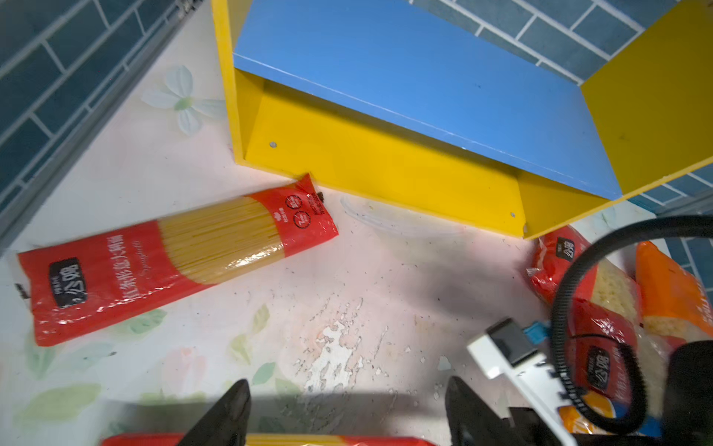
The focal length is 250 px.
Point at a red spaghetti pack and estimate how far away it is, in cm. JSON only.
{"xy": [97, 279], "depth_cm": 22.9}
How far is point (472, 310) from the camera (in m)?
0.37
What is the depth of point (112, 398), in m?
0.23
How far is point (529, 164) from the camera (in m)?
0.30
